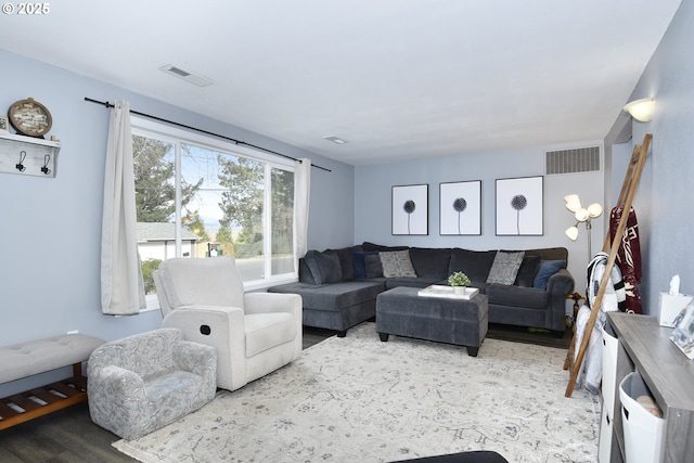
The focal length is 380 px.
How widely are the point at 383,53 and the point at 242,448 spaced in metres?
2.64

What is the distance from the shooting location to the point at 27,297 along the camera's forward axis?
2.75 metres

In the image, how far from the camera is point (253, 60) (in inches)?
110

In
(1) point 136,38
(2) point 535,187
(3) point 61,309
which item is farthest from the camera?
(2) point 535,187

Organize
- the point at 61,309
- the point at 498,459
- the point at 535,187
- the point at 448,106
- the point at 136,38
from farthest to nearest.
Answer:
the point at 535,187, the point at 448,106, the point at 61,309, the point at 136,38, the point at 498,459

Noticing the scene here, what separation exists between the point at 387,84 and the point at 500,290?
2.91 metres

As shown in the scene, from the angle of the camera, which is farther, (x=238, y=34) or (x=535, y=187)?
(x=535, y=187)

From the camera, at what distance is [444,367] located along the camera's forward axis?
134 inches

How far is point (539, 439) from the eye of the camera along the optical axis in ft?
7.25

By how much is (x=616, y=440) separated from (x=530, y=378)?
152 cm

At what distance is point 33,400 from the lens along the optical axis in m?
2.50

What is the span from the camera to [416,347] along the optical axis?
3.97m

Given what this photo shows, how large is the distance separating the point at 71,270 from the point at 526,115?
4456 millimetres

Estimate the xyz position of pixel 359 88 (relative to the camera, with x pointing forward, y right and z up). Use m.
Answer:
(3.32, 0.11, 1.24)

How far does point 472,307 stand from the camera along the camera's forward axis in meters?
3.70

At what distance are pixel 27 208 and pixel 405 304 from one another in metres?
3.31

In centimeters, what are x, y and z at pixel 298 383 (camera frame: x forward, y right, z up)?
(306, -38, -121)

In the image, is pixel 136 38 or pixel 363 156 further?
pixel 363 156

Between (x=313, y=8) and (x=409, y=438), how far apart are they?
2504 millimetres

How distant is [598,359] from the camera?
2764mm

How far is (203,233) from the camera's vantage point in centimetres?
422

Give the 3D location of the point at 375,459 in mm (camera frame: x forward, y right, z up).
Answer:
(2037, 152, -1206)

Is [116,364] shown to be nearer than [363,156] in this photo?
Yes
